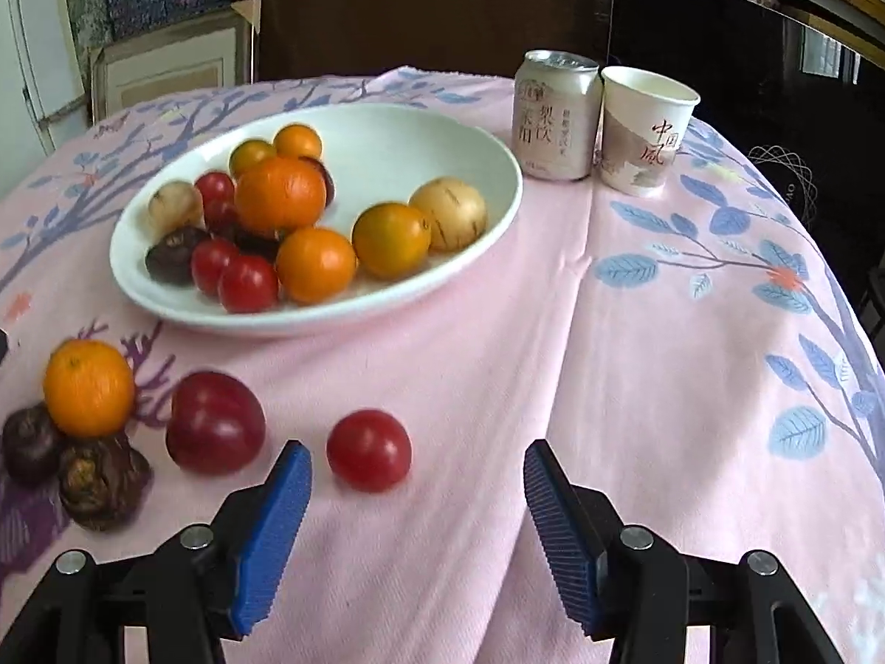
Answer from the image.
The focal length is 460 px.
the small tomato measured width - 30 mm
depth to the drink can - 274 mm
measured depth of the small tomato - 150 mm
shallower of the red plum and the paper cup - the red plum
